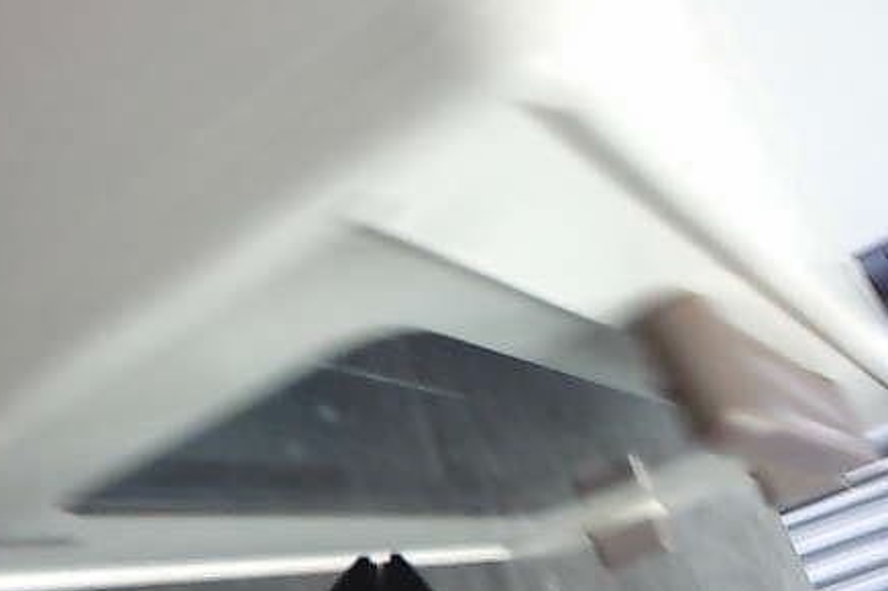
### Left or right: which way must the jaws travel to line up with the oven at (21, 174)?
left

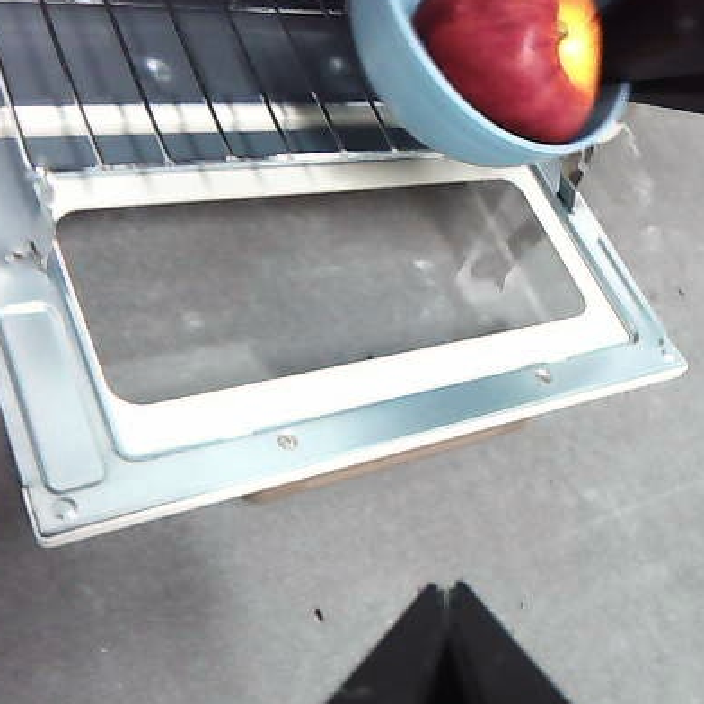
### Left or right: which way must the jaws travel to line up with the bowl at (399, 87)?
left

